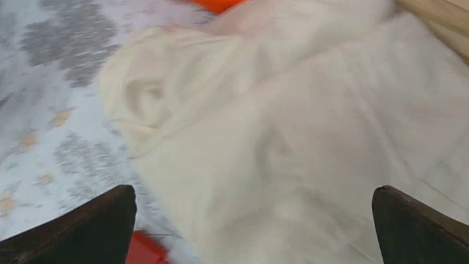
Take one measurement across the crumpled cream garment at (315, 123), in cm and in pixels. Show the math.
Physical span ~ 23.6 cm
Endpoints: (189, 241), (423, 24)
Span in pixels = sqrt((423 - 189)**2 + (241 - 24)**2) = 319 px
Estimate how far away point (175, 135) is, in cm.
29.1
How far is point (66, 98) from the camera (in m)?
0.378
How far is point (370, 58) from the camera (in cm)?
28.9
